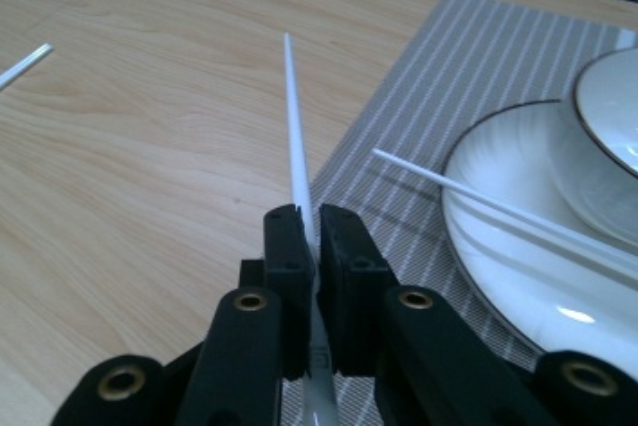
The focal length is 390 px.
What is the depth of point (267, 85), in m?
0.320
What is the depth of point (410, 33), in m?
0.348
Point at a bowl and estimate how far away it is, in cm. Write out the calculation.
Position in the image: (606, 125)
Edge pixels: (602, 56), (602, 231)
Span in pixels = 231 - 56 = 175 px
Actual span: about 9.4 cm
Depth = focal length * actual span / span in pixels = 390 * 9.4 / 175 = 20.9 cm
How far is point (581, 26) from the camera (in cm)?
34.0
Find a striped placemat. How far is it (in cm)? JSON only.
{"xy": [494, 56], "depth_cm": 32.4}
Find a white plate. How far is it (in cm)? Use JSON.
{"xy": [572, 309], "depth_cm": 20.5}
